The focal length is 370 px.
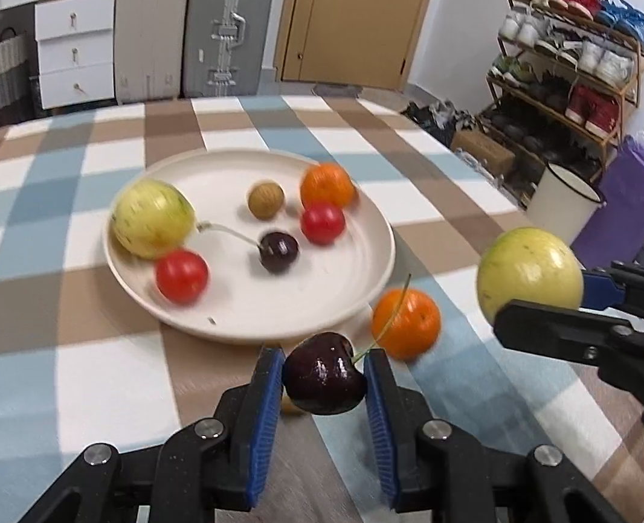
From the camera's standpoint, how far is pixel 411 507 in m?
0.07

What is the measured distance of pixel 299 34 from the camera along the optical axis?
1911mm

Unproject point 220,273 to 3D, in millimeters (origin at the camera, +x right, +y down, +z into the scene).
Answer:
(-67, 8, 238)

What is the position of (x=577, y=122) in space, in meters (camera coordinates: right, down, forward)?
(1.007, -0.549, 1.134)

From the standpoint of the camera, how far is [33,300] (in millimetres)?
188

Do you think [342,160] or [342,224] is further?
[342,160]

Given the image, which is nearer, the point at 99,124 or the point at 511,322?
the point at 511,322

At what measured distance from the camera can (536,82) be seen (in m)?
1.31

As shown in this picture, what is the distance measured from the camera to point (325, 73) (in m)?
2.15

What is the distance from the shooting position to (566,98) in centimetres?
118.9

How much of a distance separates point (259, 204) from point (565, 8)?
1.55 m

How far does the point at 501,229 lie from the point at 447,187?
0.262ft

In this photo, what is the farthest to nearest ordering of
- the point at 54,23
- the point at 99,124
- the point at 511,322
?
the point at 54,23
the point at 99,124
the point at 511,322

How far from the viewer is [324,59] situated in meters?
2.08

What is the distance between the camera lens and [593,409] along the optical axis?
0.21 meters

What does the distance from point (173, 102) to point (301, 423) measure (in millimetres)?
443

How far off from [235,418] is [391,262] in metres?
0.17

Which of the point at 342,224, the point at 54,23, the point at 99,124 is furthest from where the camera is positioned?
the point at 54,23

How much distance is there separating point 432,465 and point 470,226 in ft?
1.04

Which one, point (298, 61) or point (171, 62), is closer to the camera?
point (171, 62)

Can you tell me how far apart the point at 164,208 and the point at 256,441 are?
17.3 cm

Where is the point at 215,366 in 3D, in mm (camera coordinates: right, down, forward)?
(-58, 57, 191)

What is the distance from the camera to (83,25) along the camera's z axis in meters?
1.00
